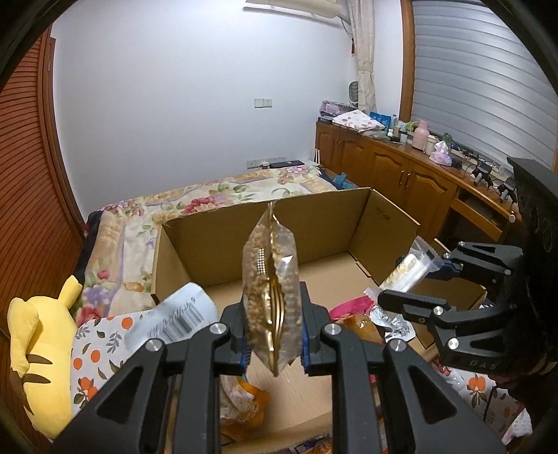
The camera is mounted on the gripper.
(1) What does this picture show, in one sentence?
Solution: A gripper holds a patterned, shiny-looking item above an open cardboard box with a few things inside, in a room with a bed, wooden cabinets and window blinds.
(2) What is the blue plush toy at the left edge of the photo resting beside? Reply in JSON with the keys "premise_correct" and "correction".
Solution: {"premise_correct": false, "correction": "The plush-looking item at the left edge is yellow, not blue."}
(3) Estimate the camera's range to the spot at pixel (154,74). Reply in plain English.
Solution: It's roughly 116.3cm from the lens.
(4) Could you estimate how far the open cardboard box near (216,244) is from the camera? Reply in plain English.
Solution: 27.0cm from the camera.
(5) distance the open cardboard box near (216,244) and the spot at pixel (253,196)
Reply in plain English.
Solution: It's about 88.8cm.
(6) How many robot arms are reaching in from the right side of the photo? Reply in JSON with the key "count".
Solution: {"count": 1}
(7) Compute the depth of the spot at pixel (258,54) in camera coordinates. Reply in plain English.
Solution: I'd say 140.3cm.
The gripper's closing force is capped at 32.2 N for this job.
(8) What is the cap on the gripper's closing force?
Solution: The closing force is capped at 32.2 N.
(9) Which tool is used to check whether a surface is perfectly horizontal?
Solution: A spirit level
